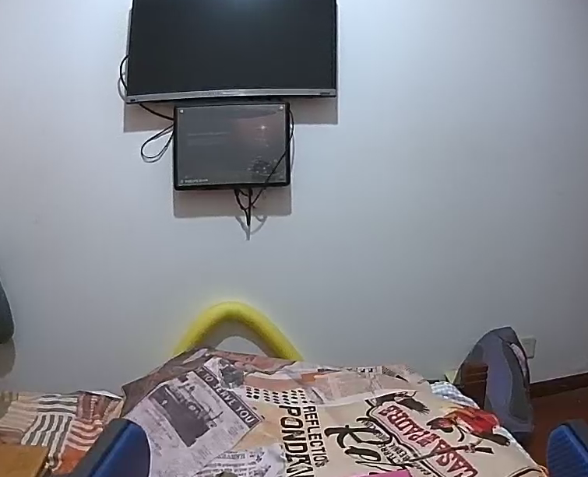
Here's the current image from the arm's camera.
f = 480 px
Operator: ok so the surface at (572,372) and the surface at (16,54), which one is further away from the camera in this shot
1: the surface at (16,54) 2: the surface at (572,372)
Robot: 2: the surface at (572,372)
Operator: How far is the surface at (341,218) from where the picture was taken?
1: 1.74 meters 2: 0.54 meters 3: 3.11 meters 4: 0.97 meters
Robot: 1: 1.74 meters
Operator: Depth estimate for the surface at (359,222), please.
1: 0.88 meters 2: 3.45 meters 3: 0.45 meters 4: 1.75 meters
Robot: 4: 1.75 meters
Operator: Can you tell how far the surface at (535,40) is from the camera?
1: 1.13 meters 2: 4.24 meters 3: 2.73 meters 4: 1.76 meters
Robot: 4: 1.76 meters
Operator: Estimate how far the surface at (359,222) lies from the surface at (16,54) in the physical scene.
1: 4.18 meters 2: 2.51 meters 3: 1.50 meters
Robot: 3: 1.50 meters
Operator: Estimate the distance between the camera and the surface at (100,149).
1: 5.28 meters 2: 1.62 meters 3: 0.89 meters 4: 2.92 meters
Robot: 2: 1.62 meters
